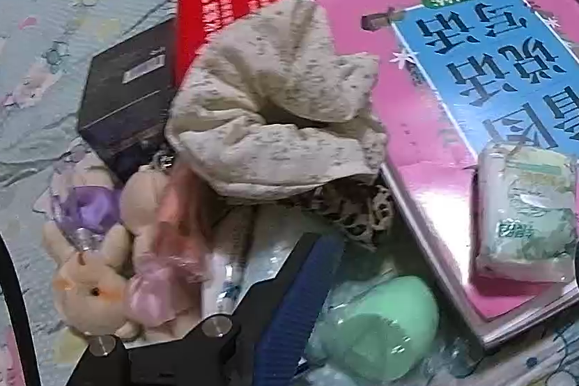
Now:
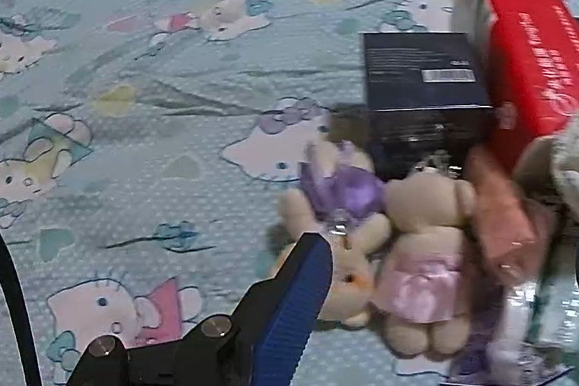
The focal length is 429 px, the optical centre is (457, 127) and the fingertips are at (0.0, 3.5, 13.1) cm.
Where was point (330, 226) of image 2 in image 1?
[78, 246]
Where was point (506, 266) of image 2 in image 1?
[169, 253]
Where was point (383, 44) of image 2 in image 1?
[107, 59]
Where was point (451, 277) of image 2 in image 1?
[163, 274]
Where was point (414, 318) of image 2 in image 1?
[150, 322]
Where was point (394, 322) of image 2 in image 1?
[145, 328]
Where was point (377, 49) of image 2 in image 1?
[100, 66]
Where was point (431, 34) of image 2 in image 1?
[148, 31]
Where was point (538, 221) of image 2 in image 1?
[192, 196]
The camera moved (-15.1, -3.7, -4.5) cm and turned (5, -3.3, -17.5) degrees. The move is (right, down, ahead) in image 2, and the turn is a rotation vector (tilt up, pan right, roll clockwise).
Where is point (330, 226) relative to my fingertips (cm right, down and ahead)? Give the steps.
In image 1: (78, 246)
Lens distortion: too large to triangulate
Depth ≈ 21.7 cm
Right of the camera ≈ -6.8 cm
Down from the camera ≈ 5.3 cm
From the fingertips = (right, down, depth) - fingertips = (-6.8, 5.3, 21.7) - (0.0, 3.5, 13.1) = (-6.8, 1.8, 8.6) cm
Between the fingers? no
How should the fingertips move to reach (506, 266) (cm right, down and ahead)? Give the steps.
In image 1: (169, 253)
Lens distortion: too large to triangulate
Depth ≈ 19.4 cm
Right of the camera ≈ 2.3 cm
Down from the camera ≈ 6.6 cm
From the fingertips = (right, down, depth) - fingertips = (2.3, 6.6, 19.4) - (0.0, 3.5, 13.1) = (2.3, 3.1, 6.3) cm
Between the fingers? no
